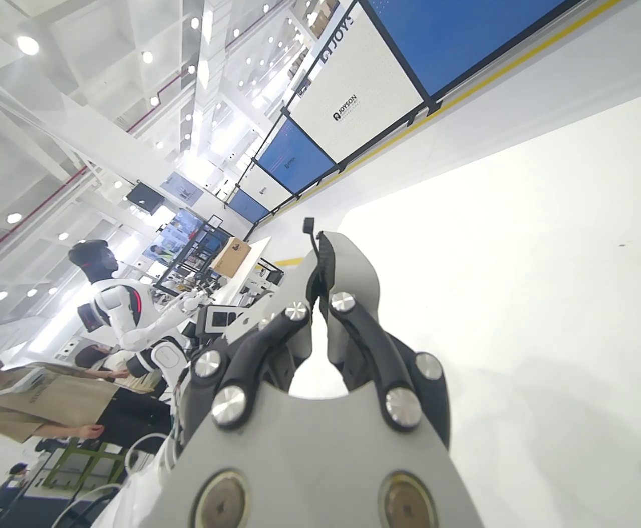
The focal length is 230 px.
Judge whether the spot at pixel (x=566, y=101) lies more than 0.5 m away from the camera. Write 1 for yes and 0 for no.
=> 1
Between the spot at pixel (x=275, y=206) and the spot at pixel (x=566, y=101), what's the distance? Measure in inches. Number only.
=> 166.7
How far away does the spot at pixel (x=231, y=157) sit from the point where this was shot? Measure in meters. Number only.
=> 5.229
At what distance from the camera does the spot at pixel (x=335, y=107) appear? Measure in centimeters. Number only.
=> 242.5
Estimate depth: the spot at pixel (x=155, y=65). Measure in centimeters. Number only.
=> 352.9
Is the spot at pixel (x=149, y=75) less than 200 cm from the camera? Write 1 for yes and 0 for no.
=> 0
